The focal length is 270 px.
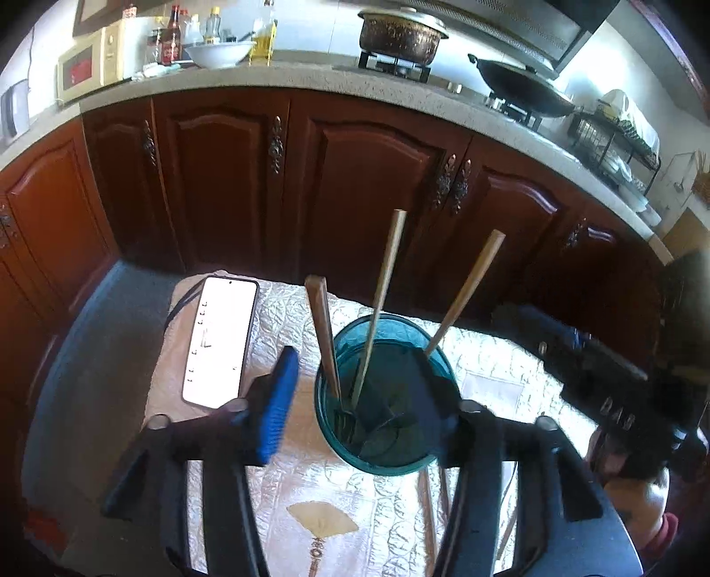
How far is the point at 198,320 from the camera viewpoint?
285mm

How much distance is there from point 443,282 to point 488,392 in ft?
1.71

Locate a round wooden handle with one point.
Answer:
[468,284]

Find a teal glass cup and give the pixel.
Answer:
(391, 453)

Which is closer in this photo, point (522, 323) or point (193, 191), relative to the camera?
point (522, 323)

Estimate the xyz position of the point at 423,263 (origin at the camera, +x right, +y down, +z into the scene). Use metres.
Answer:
(0.207, -0.075, 0.760)

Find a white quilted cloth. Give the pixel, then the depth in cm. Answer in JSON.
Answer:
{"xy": [275, 320], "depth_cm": 30.8}

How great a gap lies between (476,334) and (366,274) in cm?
51.0

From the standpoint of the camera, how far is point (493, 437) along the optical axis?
62 millimetres

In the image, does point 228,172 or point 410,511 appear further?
point 228,172

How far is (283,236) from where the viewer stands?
74.9cm

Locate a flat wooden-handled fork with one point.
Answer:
[322, 329]

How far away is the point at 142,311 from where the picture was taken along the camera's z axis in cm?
84.2

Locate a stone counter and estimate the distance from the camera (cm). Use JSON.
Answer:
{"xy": [400, 93], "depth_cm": 42.4}

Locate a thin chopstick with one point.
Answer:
(385,284)

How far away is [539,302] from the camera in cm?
79.8

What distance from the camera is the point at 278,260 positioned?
0.82 m

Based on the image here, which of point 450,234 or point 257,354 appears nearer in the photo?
point 257,354

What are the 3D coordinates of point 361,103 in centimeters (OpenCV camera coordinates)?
(2.2, -37.9, 46.3)

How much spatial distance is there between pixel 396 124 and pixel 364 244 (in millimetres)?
336

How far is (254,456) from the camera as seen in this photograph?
0.209ft

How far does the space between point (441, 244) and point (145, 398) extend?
1043 mm

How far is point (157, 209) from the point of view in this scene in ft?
2.30
